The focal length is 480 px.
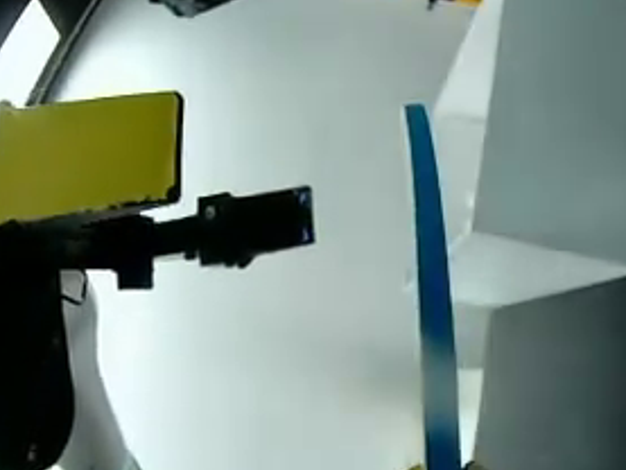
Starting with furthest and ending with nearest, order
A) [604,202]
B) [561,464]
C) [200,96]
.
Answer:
1. [200,96]
2. [561,464]
3. [604,202]

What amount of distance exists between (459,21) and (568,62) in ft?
5.325

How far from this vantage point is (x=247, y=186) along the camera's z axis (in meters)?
1.669

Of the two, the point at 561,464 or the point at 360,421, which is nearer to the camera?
the point at 561,464

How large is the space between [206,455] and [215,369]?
0.293 m

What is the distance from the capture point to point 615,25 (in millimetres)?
346

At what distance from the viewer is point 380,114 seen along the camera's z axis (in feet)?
5.512

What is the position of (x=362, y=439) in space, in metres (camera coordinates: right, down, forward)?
(0.137, 0.644, 1.419)

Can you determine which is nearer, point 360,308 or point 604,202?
point 604,202

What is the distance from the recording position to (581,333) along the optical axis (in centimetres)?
37.4

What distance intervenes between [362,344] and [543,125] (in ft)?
4.115

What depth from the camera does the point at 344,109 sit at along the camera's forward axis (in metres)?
1.695

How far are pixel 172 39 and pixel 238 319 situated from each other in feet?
3.928

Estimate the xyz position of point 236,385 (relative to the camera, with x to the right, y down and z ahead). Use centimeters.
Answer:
(-26.9, 47.8, 151.8)

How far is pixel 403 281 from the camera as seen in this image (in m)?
1.533

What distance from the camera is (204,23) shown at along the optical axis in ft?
6.115

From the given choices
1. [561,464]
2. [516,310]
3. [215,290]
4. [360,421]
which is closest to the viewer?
[561,464]

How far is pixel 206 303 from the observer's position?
1.596 metres

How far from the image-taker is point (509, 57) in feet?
1.108

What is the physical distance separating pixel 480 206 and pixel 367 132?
4.597ft

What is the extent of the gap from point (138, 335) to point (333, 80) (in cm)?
113.7

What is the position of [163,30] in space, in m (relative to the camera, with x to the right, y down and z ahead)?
(-0.692, -0.879, 1.887)

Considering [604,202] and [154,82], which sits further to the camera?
[154,82]
